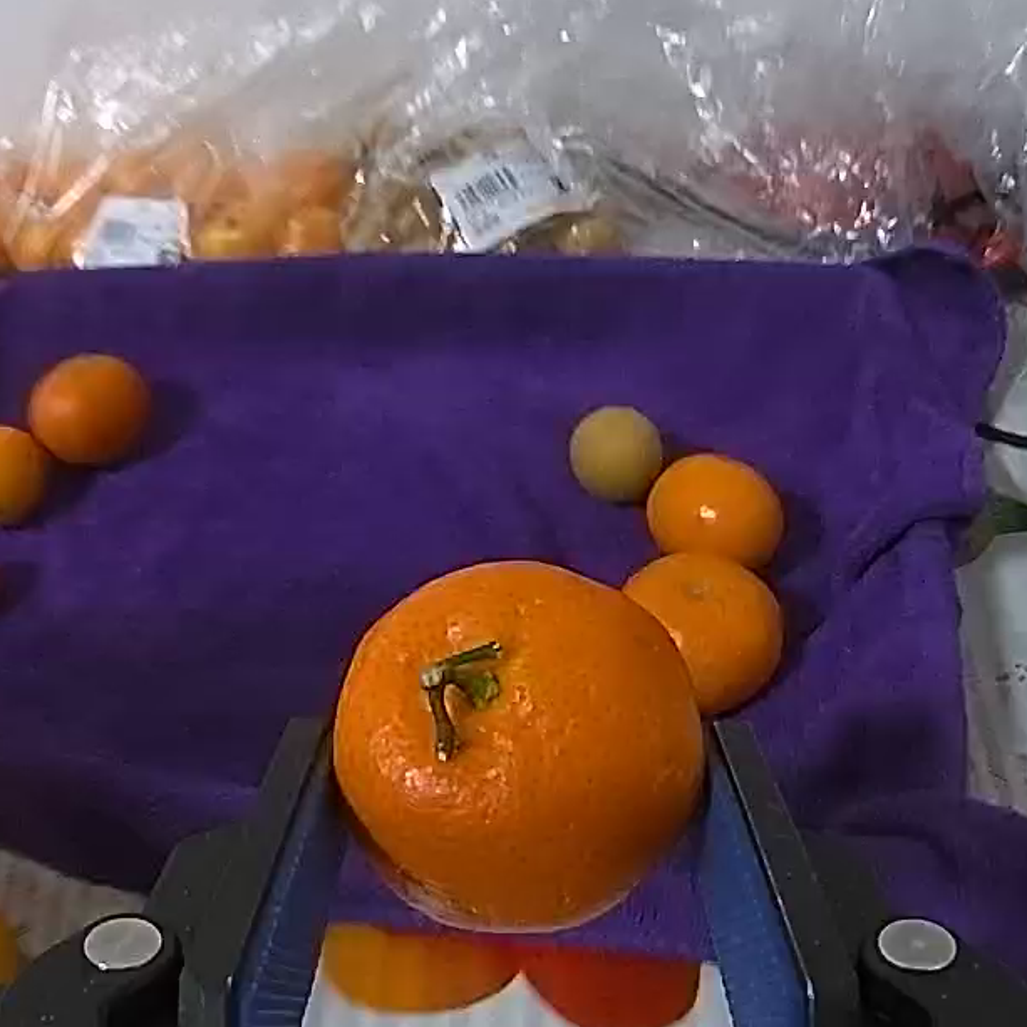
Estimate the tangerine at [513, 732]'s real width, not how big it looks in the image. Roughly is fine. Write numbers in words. four centimetres
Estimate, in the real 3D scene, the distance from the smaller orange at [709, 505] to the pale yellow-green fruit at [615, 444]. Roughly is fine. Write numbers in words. four centimetres
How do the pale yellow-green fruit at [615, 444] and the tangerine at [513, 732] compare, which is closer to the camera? the tangerine
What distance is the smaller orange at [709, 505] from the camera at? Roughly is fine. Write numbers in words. twenty-six centimetres
